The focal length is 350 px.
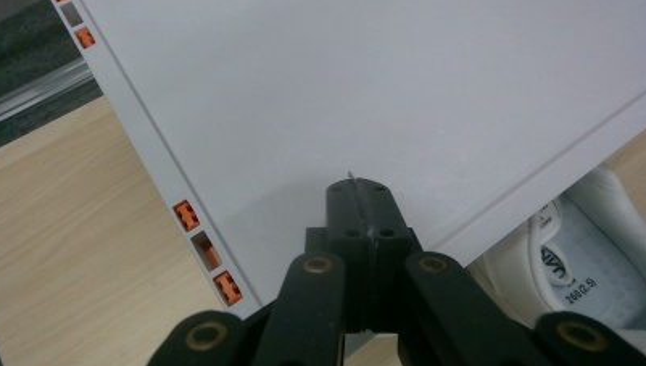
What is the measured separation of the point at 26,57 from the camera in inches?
47.27

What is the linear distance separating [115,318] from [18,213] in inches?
4.77

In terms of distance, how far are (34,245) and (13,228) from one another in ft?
0.079

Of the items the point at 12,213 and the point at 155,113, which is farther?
the point at 12,213

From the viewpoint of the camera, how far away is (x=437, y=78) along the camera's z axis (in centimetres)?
14.2

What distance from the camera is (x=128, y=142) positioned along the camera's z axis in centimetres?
30.3

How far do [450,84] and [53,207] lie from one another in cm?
31.0

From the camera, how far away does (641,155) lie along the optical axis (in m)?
0.308

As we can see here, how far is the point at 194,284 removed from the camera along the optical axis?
26.4 cm

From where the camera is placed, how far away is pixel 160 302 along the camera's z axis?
260 millimetres

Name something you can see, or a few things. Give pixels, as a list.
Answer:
- grey top panel [400, 97]

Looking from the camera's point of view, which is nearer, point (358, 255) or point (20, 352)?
point (358, 255)

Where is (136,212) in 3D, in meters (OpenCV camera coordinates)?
(-0.153, 0.024, 0.282)

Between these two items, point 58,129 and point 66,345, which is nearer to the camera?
point 66,345

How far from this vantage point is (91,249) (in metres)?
0.271

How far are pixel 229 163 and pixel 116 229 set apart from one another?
0.203 meters

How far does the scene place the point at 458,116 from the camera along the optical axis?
0.134m

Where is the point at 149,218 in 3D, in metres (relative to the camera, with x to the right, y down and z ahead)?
(-0.141, 0.029, 0.280)
